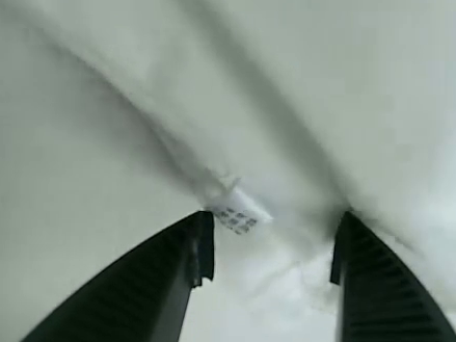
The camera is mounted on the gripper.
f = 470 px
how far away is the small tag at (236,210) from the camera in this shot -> Around 13.6 centimeters
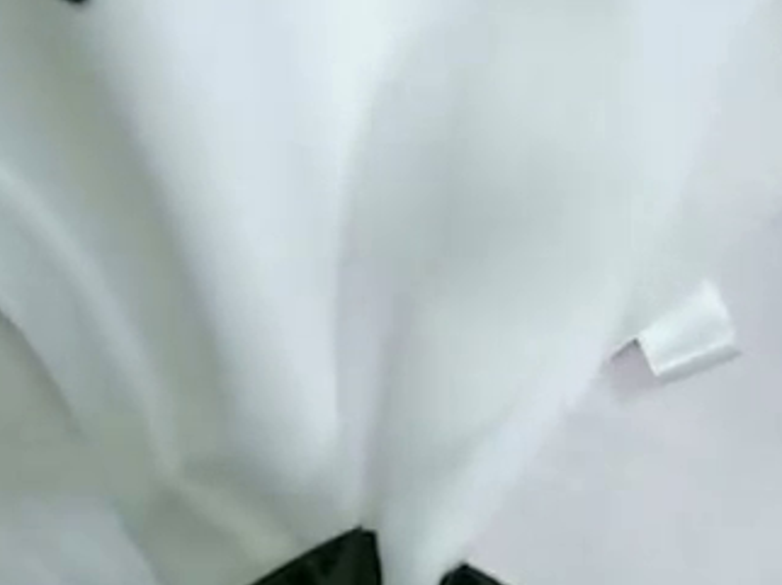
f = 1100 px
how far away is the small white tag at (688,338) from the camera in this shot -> Around 16.6 centimeters
